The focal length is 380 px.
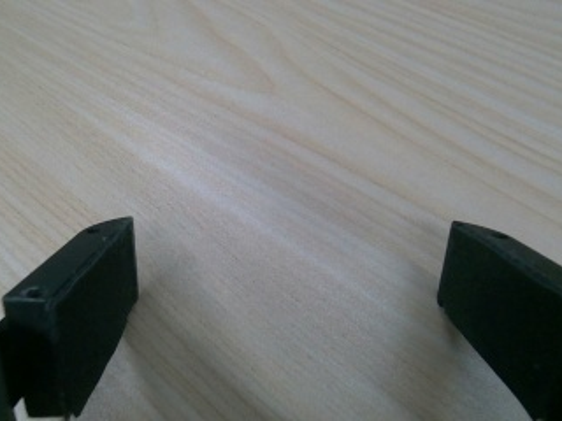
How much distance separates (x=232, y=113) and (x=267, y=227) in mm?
46

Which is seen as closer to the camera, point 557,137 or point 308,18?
point 557,137

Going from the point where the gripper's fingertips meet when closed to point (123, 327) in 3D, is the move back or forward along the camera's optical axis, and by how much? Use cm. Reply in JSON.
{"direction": "back", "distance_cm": 2.3}

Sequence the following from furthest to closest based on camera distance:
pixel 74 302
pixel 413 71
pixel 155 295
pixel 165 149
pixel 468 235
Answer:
pixel 413 71 > pixel 165 149 > pixel 155 295 > pixel 468 235 > pixel 74 302

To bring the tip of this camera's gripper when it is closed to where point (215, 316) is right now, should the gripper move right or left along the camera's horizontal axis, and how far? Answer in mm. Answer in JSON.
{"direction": "left", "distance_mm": 17}

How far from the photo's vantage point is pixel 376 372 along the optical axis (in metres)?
0.097

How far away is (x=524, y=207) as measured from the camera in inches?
4.88

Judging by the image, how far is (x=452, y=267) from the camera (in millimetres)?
86

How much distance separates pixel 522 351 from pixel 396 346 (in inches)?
1.46

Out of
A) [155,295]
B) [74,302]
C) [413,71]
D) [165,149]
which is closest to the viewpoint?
[74,302]

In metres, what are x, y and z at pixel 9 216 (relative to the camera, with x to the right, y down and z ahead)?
(-0.083, 0.002, 0.110)

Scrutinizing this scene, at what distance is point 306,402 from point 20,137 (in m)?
0.124

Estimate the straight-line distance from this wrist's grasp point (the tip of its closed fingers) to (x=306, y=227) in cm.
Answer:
0.8

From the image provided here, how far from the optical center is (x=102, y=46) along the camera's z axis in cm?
14.8

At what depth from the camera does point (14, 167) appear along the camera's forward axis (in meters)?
0.118

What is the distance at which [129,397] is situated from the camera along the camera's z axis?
9.0 centimetres

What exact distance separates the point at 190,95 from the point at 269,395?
0.338 feet

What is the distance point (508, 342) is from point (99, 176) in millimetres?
115

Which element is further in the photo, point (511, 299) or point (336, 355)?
point (336, 355)

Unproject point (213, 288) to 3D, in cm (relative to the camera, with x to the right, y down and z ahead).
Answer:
(-1.9, 2.2, 10.4)

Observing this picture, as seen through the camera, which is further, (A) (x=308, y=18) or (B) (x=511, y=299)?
(A) (x=308, y=18)

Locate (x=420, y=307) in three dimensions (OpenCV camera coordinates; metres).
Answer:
(0.037, 0.026, 0.106)

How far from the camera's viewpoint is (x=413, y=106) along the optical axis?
0.142 metres

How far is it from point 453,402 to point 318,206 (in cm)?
6.1

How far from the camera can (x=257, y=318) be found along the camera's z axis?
101mm

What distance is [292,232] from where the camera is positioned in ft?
0.375

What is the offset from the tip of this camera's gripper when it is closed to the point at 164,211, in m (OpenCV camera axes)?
(-0.036, -0.006, 0.002)
